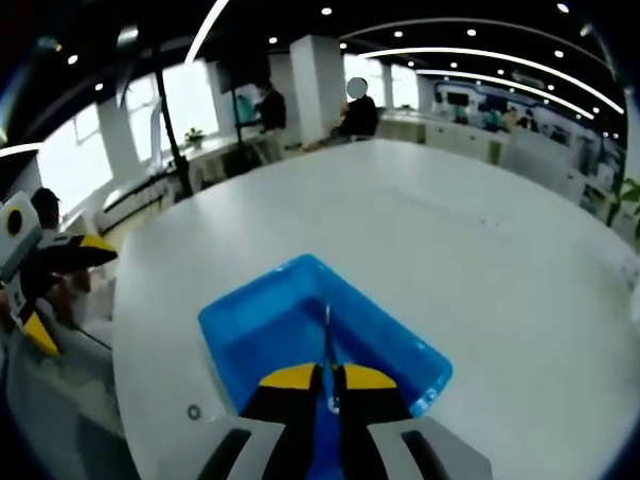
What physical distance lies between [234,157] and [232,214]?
2028 mm

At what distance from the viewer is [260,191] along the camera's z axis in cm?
54.3

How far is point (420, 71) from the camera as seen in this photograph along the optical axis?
400.9cm

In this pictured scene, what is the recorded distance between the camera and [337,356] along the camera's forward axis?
0.177m

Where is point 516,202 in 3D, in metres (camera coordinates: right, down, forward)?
(0.486, -0.103, 0.394)

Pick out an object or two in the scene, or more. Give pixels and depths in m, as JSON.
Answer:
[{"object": "container", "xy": [259, 323], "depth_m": 0.208}]

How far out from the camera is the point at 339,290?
18.8 centimetres

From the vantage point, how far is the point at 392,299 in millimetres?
227

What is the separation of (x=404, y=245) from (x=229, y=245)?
27.3 centimetres

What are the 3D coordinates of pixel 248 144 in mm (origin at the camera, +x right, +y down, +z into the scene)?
(-670, -899, 1899)

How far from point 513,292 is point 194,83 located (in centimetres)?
420.0

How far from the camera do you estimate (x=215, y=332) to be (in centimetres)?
17.3

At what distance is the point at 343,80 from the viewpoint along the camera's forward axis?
312.9 centimetres

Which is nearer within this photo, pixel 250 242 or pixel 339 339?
pixel 339 339

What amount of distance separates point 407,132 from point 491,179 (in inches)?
103.77

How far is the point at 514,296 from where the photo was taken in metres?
0.194

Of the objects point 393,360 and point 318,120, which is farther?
point 318,120

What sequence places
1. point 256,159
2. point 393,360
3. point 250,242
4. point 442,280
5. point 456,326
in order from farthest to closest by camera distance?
point 256,159, point 250,242, point 442,280, point 456,326, point 393,360
